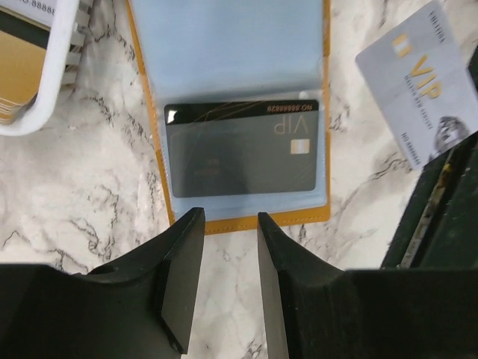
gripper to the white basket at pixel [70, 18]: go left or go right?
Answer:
left
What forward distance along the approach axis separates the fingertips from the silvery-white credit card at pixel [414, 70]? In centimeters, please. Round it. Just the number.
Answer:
8
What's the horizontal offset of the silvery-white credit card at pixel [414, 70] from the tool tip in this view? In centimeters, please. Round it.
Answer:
right: 11
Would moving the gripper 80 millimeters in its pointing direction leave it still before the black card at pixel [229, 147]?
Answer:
no
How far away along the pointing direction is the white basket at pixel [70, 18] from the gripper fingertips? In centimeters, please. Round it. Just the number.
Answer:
4
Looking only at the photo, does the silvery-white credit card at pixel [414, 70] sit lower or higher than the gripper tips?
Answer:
higher
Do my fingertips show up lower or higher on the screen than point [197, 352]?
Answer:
higher
